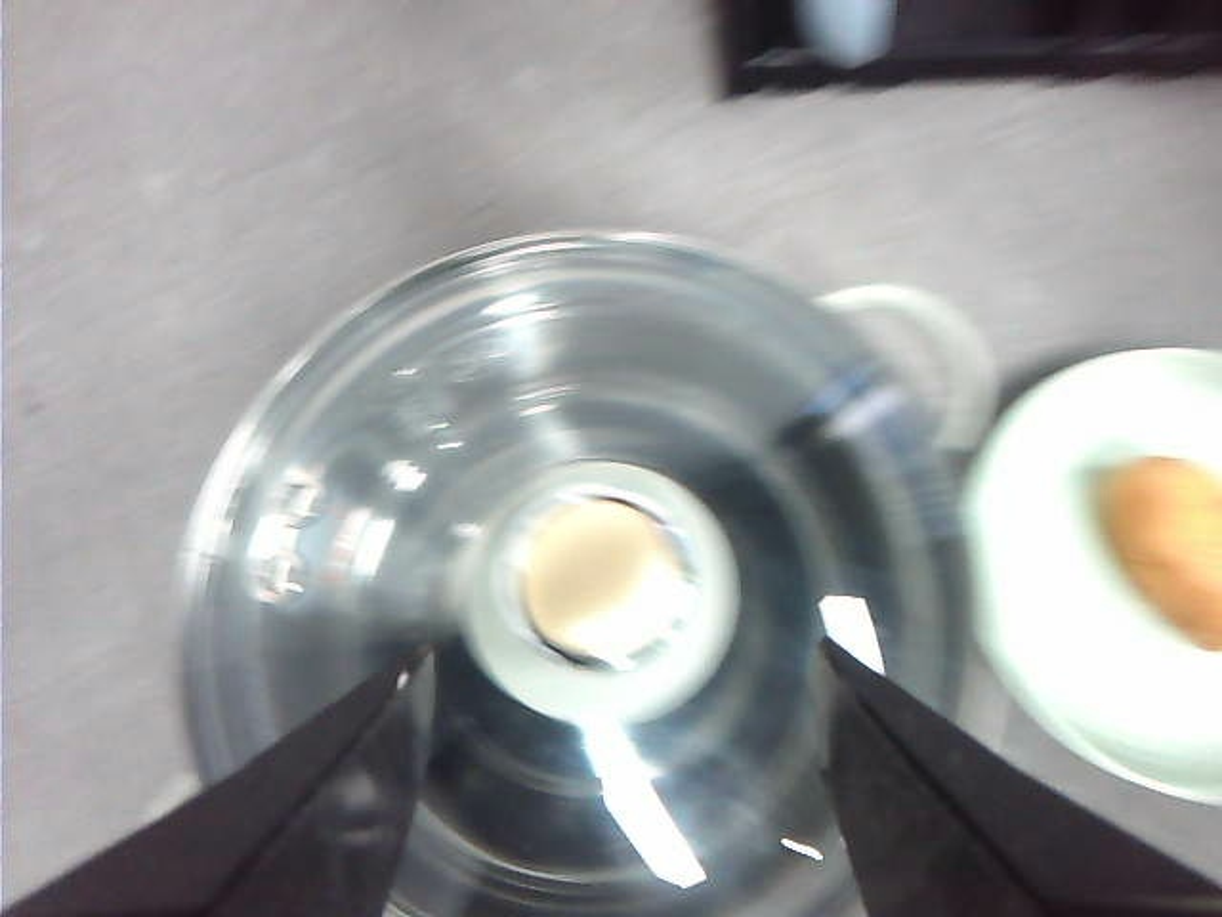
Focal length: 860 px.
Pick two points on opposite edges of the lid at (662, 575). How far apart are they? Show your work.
Actual span: about 23.8 cm
Edge pixels: (186, 575), (959, 575)
Span in pixels = 959 - 186 = 773 px
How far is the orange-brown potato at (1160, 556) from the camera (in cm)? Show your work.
Actual span: about 6.8 cm
Edge pixels: (1160, 459), (1160, 612)
Span in pixels = 612 - 459 = 153 px
Distance from the camera = focal length * actual span / span in pixels = 860 * 6.8 / 153 = 38.2 cm
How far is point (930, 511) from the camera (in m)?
0.284
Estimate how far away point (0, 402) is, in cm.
42.3
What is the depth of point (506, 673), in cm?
23.1
